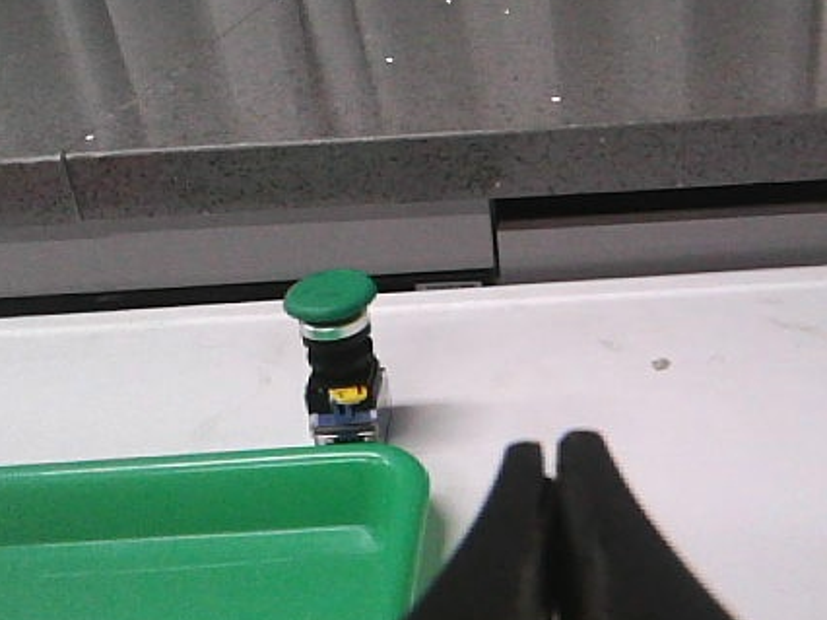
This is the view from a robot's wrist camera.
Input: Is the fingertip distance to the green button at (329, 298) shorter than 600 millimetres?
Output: Yes.
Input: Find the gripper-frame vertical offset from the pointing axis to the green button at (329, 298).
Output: Down: 88 millimetres.
